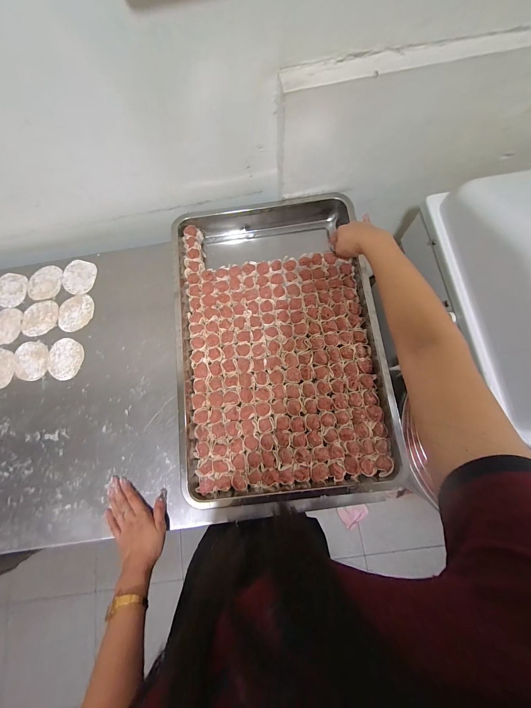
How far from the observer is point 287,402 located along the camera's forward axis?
504 millimetres

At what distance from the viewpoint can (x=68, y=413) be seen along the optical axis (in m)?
0.548

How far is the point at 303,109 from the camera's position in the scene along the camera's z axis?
0.415m

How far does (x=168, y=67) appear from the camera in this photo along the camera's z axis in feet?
1.201

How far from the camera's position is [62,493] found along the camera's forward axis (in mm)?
519

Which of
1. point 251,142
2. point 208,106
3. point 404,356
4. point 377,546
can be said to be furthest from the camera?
point 377,546

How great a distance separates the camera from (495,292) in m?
0.445

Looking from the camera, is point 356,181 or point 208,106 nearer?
point 208,106

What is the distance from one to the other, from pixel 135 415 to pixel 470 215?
722mm

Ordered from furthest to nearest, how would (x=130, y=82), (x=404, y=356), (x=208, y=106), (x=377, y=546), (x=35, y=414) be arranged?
1. (x=377, y=546)
2. (x=35, y=414)
3. (x=208, y=106)
4. (x=130, y=82)
5. (x=404, y=356)

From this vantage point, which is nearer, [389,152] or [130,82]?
[130,82]

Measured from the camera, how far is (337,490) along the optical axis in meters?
0.446

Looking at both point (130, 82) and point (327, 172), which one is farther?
point (327, 172)

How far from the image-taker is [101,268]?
613 millimetres

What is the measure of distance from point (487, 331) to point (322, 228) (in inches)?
15.27

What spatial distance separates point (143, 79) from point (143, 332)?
1.329 ft

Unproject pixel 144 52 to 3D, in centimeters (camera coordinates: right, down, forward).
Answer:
(-15.7, -38.9, 34.7)

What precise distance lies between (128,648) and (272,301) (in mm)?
564

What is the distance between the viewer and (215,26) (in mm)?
343

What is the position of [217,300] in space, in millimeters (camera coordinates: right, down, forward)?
(-99, -110, 553)

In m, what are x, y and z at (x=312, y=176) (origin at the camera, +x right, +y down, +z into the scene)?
(0.092, -0.347, 0.524)

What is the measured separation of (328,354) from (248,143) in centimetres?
41.7

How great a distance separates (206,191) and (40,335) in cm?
47.7
